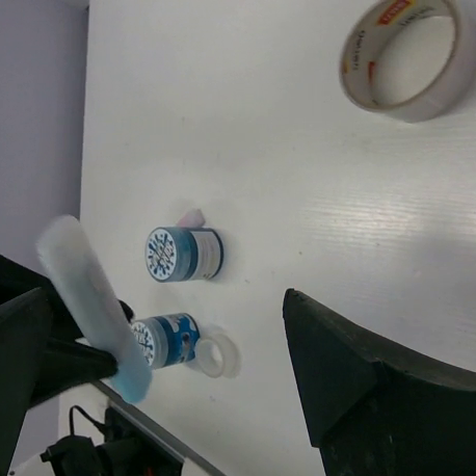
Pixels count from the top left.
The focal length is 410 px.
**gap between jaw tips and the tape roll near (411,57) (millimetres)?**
304 millimeters

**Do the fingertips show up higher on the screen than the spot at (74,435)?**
yes

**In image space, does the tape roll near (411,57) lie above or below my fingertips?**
above

